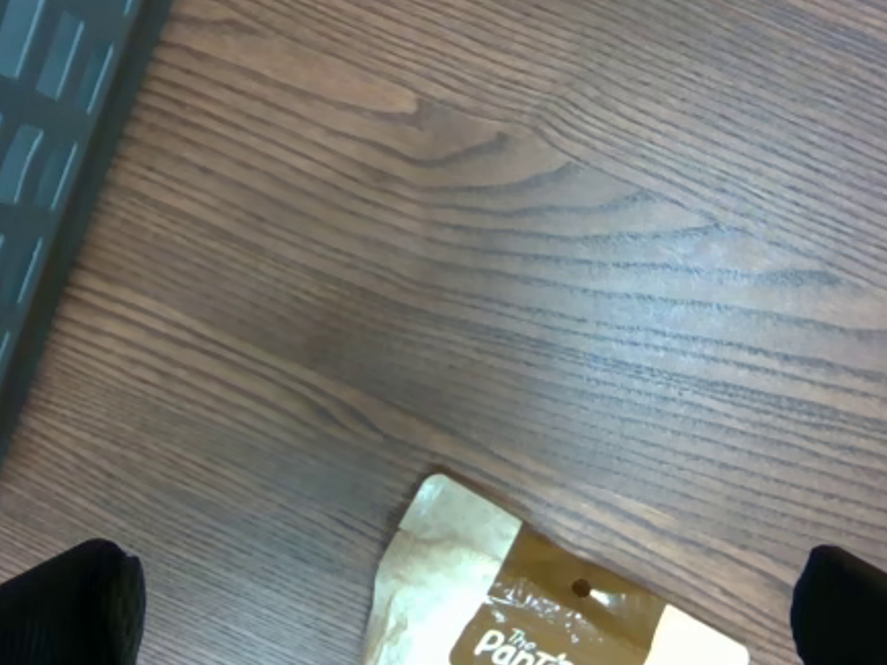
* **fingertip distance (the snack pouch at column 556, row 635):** 19.8 centimetres
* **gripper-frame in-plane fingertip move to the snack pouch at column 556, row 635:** 4.2 centimetres to the right, then 15.2 centimetres down
